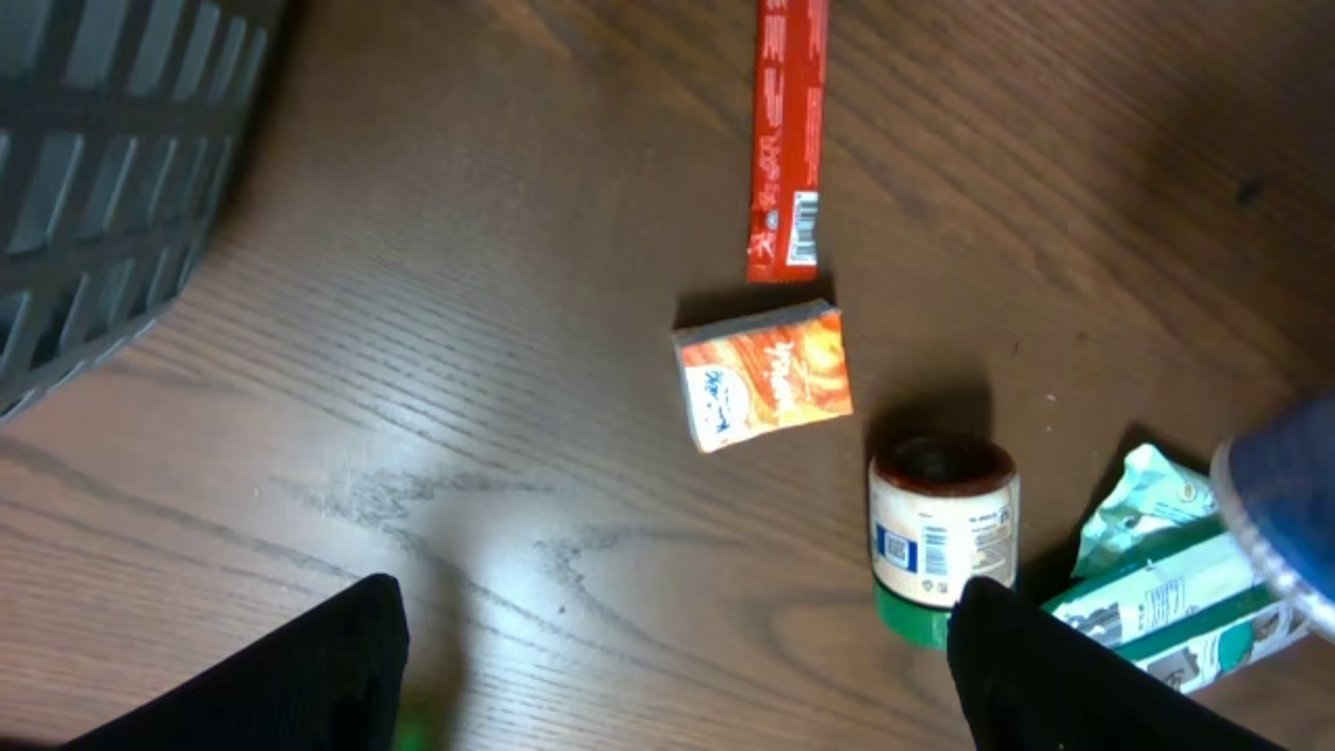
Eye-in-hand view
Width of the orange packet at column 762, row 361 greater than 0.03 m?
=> Yes.
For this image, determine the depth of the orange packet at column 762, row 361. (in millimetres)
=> 293
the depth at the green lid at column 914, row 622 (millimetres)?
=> 321
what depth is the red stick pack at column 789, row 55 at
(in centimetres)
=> 28.1
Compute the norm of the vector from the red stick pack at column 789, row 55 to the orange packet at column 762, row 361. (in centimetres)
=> 12.9
